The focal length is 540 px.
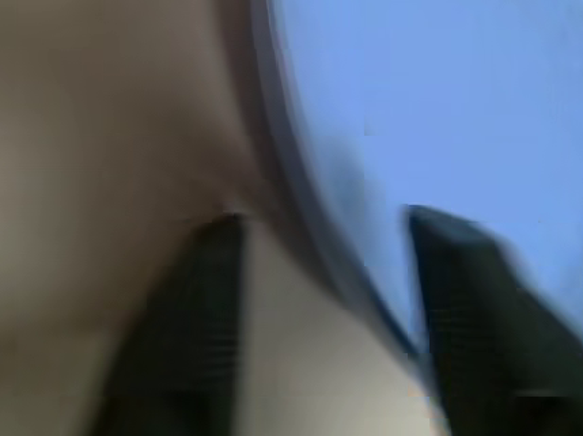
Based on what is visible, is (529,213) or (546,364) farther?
(529,213)

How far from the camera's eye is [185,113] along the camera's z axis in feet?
0.348

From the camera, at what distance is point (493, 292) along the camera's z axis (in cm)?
7.3

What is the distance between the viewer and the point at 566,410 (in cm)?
6.2

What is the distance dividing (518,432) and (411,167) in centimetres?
7.1

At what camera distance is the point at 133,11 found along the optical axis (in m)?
0.103

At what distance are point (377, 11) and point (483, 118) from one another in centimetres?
4.6

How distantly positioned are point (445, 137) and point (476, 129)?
0.017 meters

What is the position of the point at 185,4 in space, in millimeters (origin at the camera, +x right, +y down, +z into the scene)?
(-23, -46, 112)

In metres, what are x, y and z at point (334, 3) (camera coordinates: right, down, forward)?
(0.010, -0.048, 0.120)

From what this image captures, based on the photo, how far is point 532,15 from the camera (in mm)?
186

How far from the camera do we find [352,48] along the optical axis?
0.121 meters

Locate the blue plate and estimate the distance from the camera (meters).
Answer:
(454, 78), 0.148 meters

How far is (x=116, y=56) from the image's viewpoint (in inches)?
3.85

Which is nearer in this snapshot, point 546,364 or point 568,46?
point 546,364

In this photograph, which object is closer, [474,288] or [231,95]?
[474,288]

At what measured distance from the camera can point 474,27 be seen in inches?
6.37

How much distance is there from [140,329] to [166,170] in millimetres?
40
